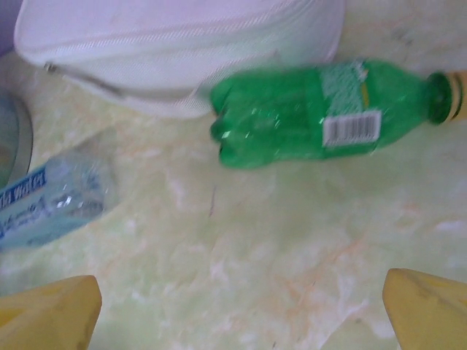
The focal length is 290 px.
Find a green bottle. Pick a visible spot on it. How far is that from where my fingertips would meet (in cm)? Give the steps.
Where the fingertips would meet: at (240, 286), depth ≈ 9.3 cm
Green bottle: at (322, 114), depth ≈ 16.0 cm
Forward = object depth - fingertip depth = 16.0 - 9.3 = 6.7 cm
Right of the fingertips ≈ 4.7 cm
Down from the fingertips ≈ -7.1 cm
Straight-line distance = √(forward² + right² + down²) = √(6.7² + 4.7² + (-7.1)²) = 10.8 cm
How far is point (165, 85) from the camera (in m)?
0.221
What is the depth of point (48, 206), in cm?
22.9
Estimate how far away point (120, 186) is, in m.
0.278
